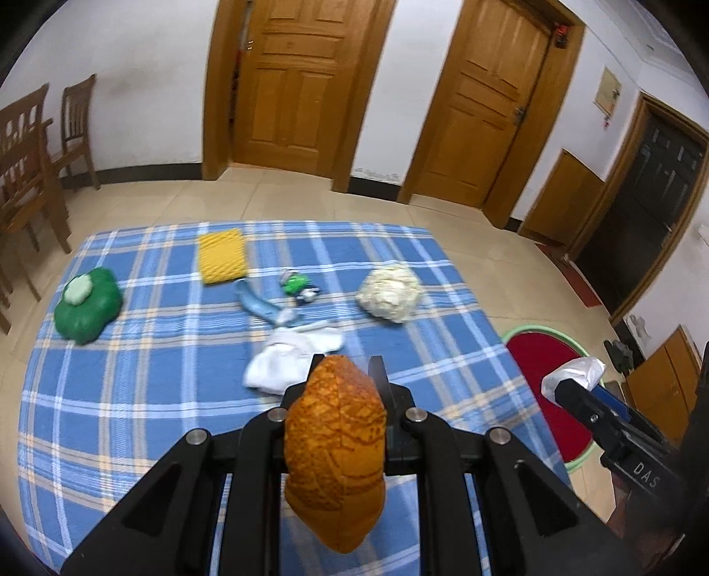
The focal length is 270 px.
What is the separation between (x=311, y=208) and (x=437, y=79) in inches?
43.04

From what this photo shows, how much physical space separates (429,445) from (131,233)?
0.42m

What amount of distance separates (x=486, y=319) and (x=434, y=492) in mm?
310

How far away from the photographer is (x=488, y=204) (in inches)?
80.09

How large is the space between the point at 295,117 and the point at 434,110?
90.4 cm

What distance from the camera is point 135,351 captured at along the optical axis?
18.7 cm

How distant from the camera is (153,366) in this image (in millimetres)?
185

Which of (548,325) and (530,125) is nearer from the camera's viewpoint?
(548,325)

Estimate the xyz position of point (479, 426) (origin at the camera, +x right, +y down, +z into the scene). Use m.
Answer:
(0.119, 0.124, 0.210)

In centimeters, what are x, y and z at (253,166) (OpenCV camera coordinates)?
(-72.3, -93.4, 176.5)

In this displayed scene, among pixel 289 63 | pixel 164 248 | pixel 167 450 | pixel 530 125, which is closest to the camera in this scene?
pixel 167 450

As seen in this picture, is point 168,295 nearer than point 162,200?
Yes

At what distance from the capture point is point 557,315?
52.84 inches

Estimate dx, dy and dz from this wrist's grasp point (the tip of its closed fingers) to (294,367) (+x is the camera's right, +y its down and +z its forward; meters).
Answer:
(-0.038, 0.015, 0.045)

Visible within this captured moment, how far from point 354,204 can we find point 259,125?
2.966ft

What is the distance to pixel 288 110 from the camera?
1.49m

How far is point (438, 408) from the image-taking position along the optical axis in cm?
21.9

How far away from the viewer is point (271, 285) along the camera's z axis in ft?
0.92

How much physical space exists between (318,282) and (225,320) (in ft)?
0.36

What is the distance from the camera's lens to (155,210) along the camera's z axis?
121.1 cm

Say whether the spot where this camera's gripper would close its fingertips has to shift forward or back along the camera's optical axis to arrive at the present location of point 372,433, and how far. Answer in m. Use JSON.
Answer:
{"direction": "back", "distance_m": 0.067}

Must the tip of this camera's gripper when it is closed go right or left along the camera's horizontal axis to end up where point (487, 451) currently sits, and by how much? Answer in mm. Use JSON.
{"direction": "right", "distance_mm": 38}

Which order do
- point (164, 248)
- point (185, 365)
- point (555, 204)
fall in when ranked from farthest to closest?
point (555, 204), point (164, 248), point (185, 365)

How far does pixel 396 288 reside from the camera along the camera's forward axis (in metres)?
0.25

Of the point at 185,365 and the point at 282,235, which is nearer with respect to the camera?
the point at 185,365

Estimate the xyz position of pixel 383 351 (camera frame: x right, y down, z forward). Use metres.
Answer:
(0.030, 0.055, 0.252)

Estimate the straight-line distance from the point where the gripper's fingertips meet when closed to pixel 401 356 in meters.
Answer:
0.13
